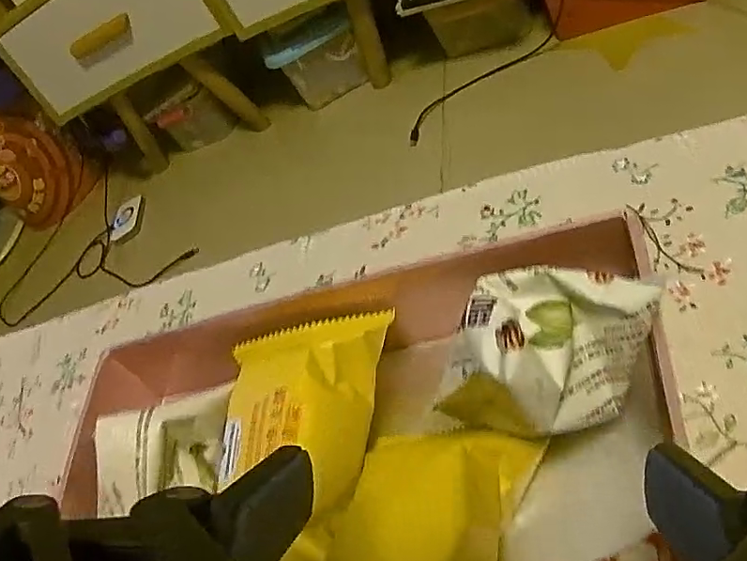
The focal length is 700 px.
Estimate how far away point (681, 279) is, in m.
0.27
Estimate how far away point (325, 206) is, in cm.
91.2
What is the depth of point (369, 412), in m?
0.25
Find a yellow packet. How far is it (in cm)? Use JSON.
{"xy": [413, 560], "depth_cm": 17.6}
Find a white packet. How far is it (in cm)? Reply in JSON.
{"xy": [548, 344], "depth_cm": 20.2}
